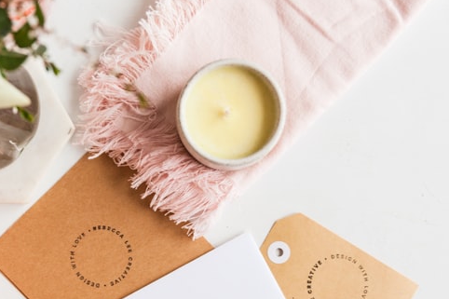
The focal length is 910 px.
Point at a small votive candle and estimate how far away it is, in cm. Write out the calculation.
Location: (230, 115)
Edge pixels: (204, 164), (254, 65)
Size in the image = √((254 − 204)² + (164 − 65)²) = 111 px
Physical size ≈ 7.2 cm
Distance from the camera = focal length × physical size / size in the image = 910 × 7.2 / 111 = 59.0 cm
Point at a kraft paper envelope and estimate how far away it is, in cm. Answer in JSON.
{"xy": [89, 253], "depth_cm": 63.1}
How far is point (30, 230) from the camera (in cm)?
62.8
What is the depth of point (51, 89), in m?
0.610
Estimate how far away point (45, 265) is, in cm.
63.1
